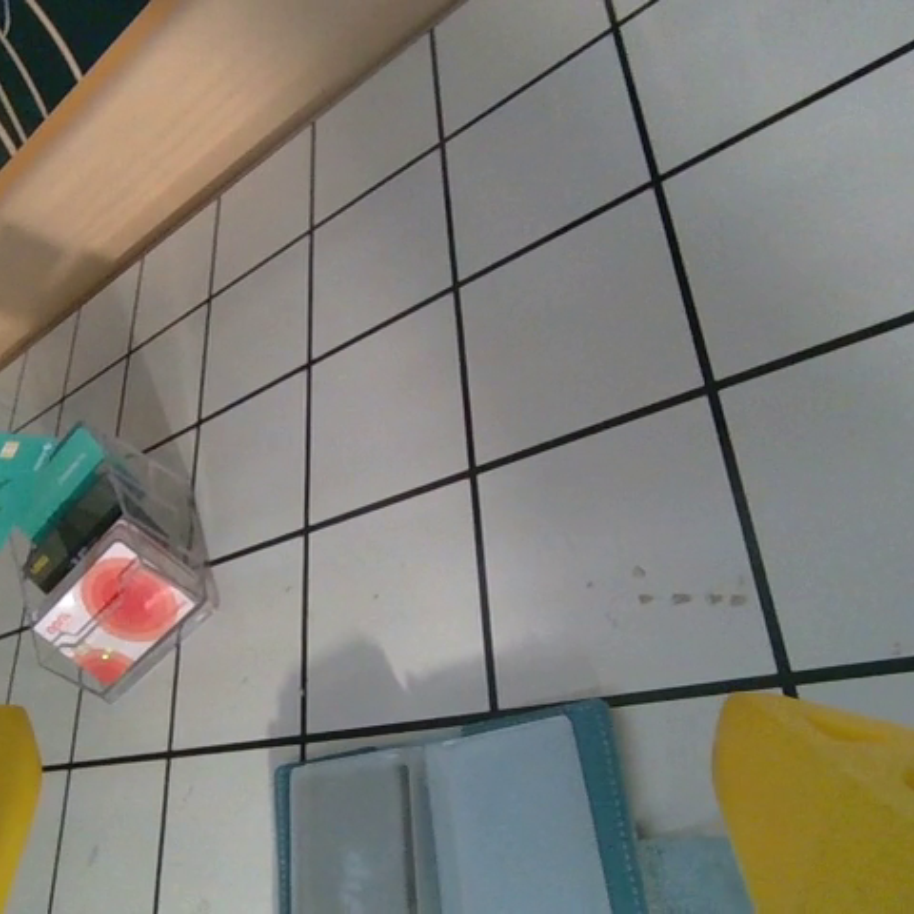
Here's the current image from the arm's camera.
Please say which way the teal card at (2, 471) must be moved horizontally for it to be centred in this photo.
right
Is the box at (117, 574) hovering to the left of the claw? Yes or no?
yes
